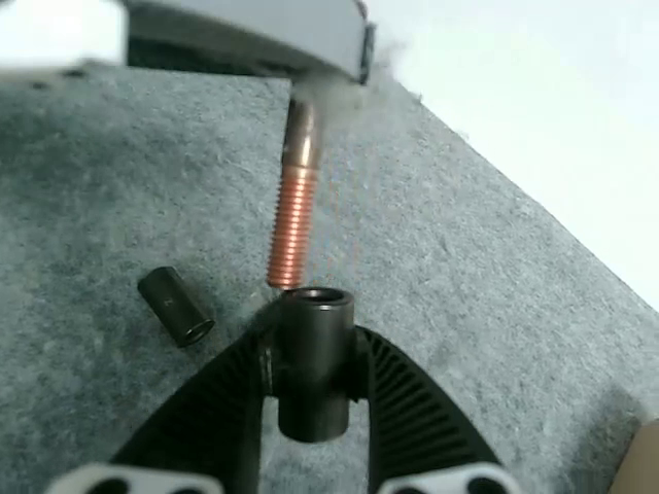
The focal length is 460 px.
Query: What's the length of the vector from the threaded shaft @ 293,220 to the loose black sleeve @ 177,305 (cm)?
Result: 10.7
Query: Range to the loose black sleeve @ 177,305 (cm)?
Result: 20.1
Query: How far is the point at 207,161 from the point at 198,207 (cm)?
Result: 4.0
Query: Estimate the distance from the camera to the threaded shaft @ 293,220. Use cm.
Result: 11.7
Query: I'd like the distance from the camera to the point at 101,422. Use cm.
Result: 17.2
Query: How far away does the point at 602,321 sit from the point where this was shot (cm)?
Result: 37.0
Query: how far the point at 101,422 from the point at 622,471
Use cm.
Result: 27.3
